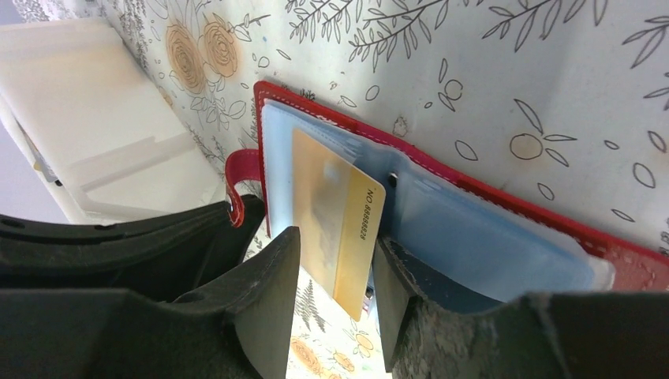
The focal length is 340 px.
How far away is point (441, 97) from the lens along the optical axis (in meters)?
0.106

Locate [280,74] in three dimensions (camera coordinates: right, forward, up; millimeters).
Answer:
(-25, 149, 52)

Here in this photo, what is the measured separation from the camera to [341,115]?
0.440ft

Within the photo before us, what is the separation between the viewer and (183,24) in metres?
0.181

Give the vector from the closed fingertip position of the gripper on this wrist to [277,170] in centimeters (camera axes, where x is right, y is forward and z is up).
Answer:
(-2.8, 1.5, 2.9)

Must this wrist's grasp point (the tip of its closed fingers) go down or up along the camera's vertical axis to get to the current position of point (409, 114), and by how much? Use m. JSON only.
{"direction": "up", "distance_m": 0.045}

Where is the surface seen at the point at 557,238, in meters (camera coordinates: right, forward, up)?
(0.064, 0.098, -0.013)

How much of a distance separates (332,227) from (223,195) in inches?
4.68

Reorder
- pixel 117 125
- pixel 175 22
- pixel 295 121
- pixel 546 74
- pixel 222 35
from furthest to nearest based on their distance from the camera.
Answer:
pixel 117 125
pixel 175 22
pixel 222 35
pixel 295 121
pixel 546 74

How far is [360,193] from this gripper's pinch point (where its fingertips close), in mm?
28

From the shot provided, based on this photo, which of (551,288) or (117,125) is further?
(117,125)

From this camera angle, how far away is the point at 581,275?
0.098 m

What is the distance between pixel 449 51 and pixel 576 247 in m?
0.067

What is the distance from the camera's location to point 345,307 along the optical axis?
0.558 feet

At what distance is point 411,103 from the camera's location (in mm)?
114

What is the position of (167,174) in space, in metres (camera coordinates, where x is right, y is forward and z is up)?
(-0.105, 0.210, 0.012)

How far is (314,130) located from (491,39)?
7.1 centimetres

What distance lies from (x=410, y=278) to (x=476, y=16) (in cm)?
7.1

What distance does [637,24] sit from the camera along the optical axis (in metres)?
0.071

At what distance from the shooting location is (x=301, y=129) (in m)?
0.141

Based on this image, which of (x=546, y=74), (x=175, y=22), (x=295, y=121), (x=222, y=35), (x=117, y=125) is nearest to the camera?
(x=546, y=74)

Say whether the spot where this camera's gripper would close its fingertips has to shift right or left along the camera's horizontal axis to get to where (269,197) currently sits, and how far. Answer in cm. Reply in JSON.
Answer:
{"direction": "left", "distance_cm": 3.5}

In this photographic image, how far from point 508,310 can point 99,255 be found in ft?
0.501

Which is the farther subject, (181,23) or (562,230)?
(181,23)

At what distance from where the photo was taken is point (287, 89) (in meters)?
0.150

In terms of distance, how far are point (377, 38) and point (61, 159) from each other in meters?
0.180
